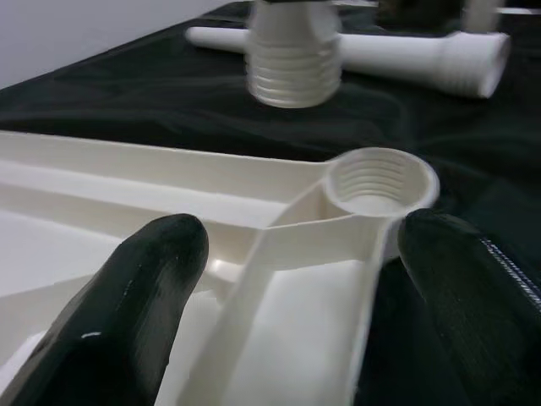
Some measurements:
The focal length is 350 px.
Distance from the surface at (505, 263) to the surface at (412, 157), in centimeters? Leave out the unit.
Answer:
13.0
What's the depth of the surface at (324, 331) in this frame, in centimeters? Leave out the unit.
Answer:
14.1
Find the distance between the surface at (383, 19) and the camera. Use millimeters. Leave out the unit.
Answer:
443
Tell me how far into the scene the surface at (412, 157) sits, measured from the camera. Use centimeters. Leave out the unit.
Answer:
18.7
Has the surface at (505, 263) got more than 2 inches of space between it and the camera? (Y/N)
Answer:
Y.
